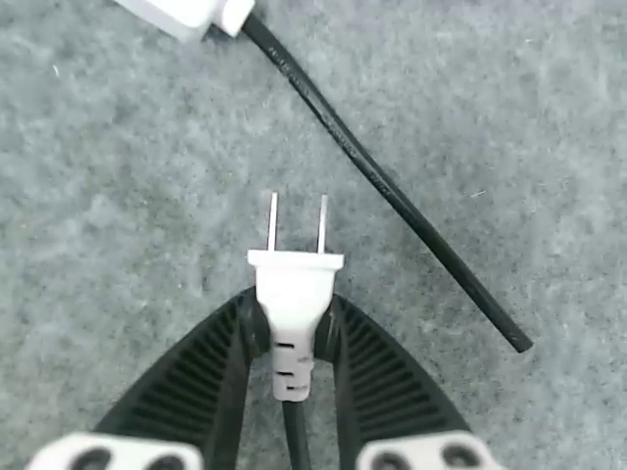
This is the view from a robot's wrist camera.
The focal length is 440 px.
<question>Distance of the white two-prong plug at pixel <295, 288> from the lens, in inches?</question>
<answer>Around 4.5in.</answer>
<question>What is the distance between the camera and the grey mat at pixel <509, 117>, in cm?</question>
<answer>Approximately 15.8cm.</answer>
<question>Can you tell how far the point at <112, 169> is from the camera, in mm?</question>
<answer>It's about 122mm away.</answer>
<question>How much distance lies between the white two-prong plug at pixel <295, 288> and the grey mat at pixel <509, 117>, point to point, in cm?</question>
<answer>~10.2cm</answer>
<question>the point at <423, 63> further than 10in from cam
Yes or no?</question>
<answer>no</answer>
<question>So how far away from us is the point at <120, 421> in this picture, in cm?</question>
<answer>That's 7.8cm.</answer>
